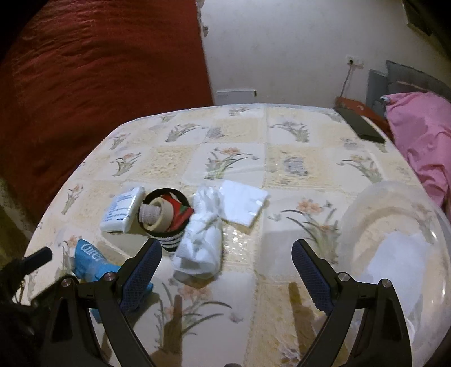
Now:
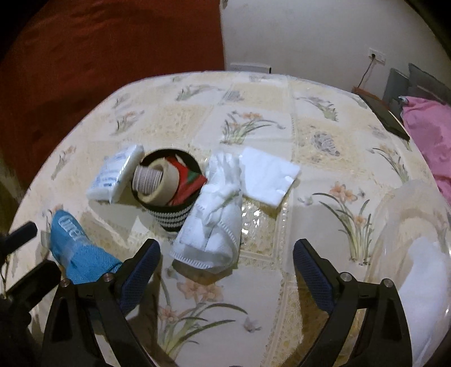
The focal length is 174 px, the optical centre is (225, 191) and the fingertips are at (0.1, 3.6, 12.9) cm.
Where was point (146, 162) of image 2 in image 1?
[147, 200]
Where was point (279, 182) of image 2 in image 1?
[250, 206]
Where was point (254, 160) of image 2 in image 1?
[230, 191]
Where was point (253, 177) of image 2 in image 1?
[230, 204]
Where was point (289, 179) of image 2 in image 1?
[259, 203]
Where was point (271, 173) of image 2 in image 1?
[243, 200]
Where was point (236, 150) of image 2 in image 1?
[217, 184]
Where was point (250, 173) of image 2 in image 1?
[228, 201]
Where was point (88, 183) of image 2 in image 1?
[100, 218]
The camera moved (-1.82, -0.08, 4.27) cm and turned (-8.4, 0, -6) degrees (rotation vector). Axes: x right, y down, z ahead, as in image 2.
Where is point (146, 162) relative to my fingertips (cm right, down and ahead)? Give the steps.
In image 1: (147, 200)
Lens distortion: small
With the camera's turn undone = (147, 200) rotated by (8.4, 0, 6) degrees = (147, 166)
Disparity in y = 166 - 162 = 4 px, too small to triangulate
Depth by eye ≈ 13.6 cm
Right of the camera ≈ -6.8 cm
Down from the camera ≈ -2.5 cm
From the fingertips = (right, down, depth) - fingertips = (-6.8, -2.5, 13.6) - (0.1, 3.6, 12.9) = (-6.9, -6.1, 0.7) cm
Between the fingers? no
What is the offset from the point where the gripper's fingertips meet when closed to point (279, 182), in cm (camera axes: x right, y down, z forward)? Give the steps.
In image 1: (250, 206)
Lens distortion: small
With the camera's turn undone = (250, 206) rotated by (8.4, 0, 6) degrees = (250, 183)
Disparity in x = 250 - 279 = -29 px
Pixels from centre = 250 - 225 = 25 px
Depth = (focal length · move right - pixels from centre · move ahead) / disparity = (174 · (-1.82) - 25 · 4.27) / (-29) = (-316.68 - 106.75) / (-29) = -423.43 / (-29) = 14.6 cm
Right of the camera = (x - centre x) · depth / focal length = (279 - 225) · 14.6 / 174 = 4.5 cm
Down from the camera = (y - centre y) · depth / focal length = (182 - 191) · 14.6 / 174 = -0.8 cm
From the fingertips = (right, down, depth) - fingertips = (4.5, -0.8, 14.6) - (0.1, 3.6, 12.9) = (4.4, -4.4, 1.7) cm
Between the fingers? no
